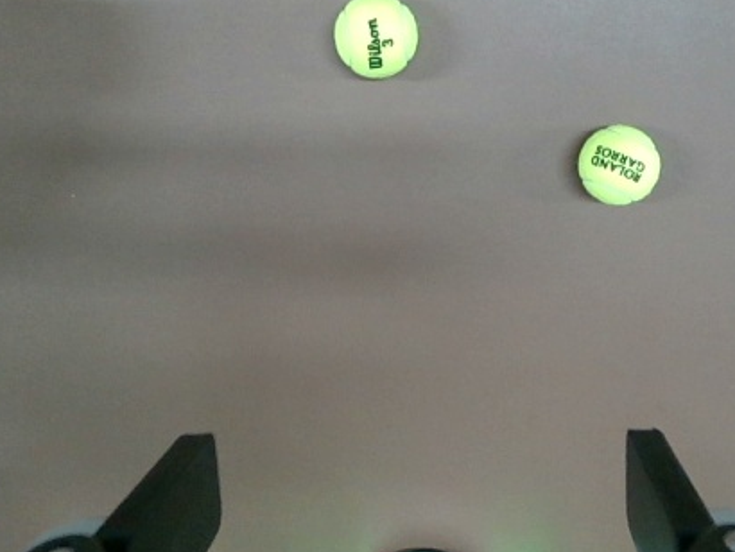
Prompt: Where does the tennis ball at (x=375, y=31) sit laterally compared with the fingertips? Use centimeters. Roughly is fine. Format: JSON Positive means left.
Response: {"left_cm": 6}

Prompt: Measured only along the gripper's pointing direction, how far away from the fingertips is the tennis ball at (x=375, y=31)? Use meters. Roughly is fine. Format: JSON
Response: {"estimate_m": 0.40}

